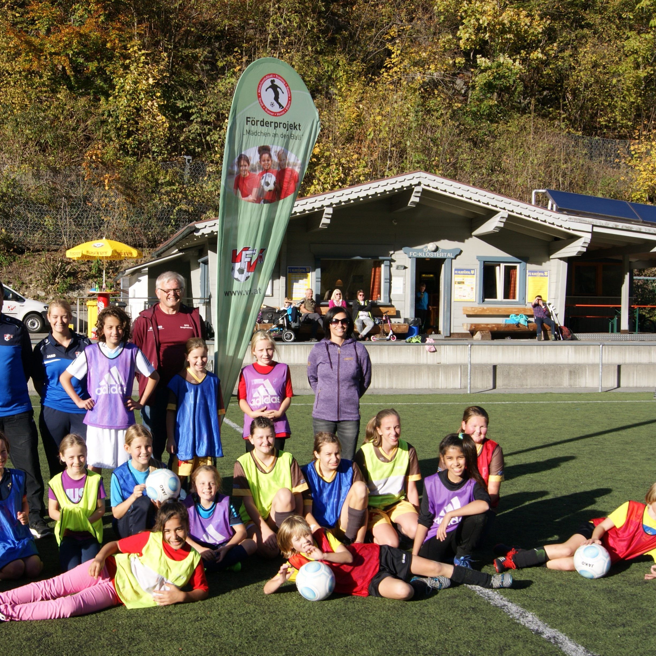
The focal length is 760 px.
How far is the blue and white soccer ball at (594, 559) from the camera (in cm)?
452.3
